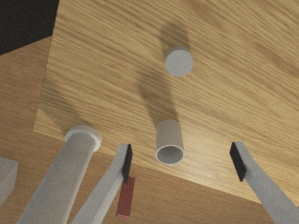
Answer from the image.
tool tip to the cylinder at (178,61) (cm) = 23
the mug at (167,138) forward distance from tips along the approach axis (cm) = 18
